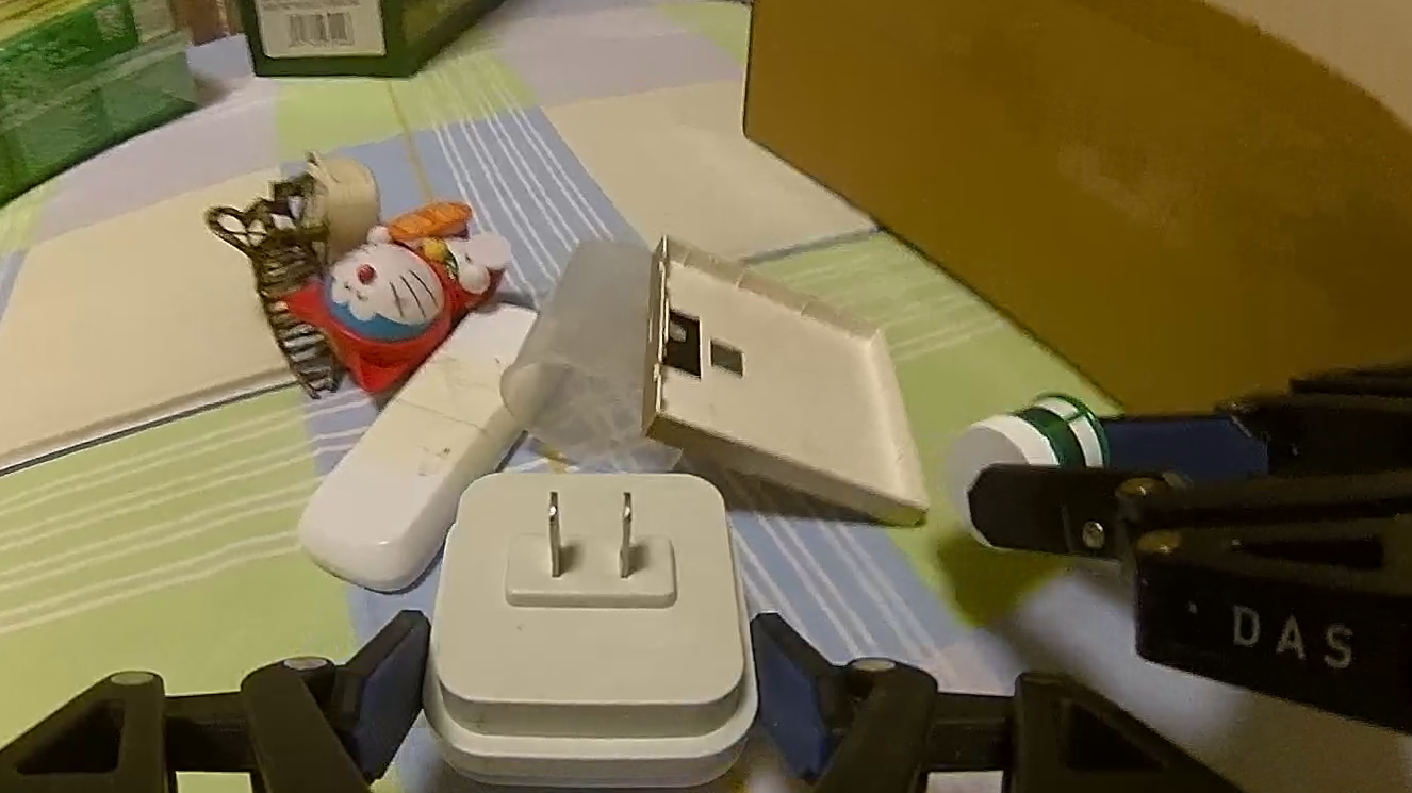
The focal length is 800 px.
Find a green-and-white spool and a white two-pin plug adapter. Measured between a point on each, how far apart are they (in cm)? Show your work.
Green-and-white spool: pixel (1053, 432), depth ≈ 16.0 cm
White two-pin plug adapter: pixel (592, 620), depth ≈ 13.4 cm
Offset across the image ≈ 11.0 cm
Depth offset = 16.0 - 13.4 = 2.6 cm
Distance = √(offset across the image² + depth offset²) = √(11.0² + 2.6²) = 11.3 cm
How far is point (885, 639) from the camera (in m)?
0.19
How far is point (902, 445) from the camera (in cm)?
22.9
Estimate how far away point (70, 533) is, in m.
0.21
